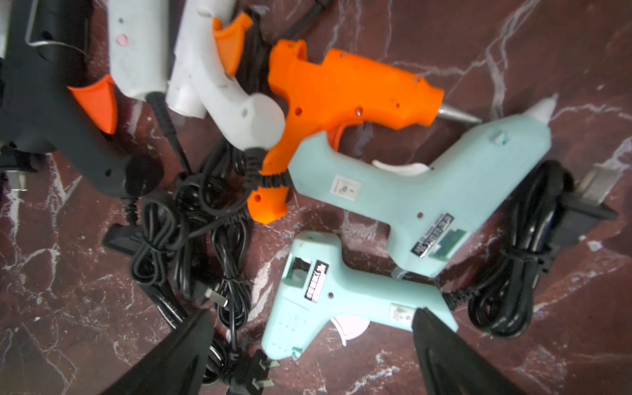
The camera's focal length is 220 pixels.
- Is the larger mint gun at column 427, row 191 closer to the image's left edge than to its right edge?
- No
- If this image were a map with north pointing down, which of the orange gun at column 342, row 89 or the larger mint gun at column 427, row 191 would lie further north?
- The larger mint gun
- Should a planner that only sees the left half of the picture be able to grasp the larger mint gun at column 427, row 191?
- No
